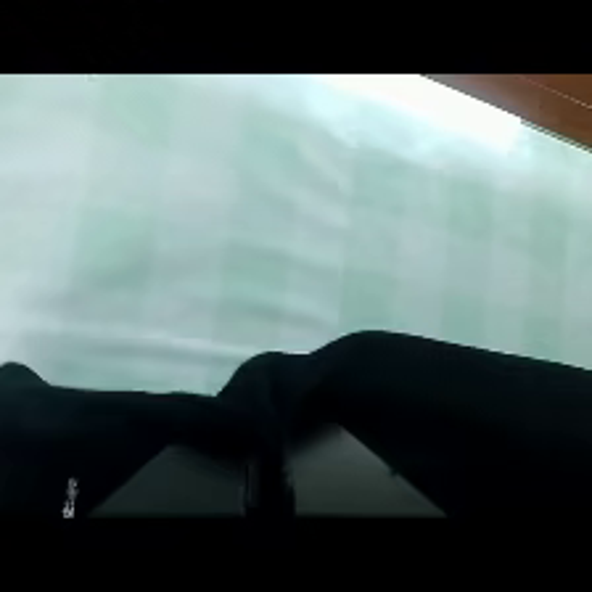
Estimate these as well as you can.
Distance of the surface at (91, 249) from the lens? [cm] Roughly 31.6 cm
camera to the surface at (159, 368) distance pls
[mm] Roughly 327 mm
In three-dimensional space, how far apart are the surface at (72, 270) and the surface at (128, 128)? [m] Roughly 0.081 m
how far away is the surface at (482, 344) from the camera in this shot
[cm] Roughly 43.1 cm
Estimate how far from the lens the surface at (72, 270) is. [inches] Roughly 12.2 in
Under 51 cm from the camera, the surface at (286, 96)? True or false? True
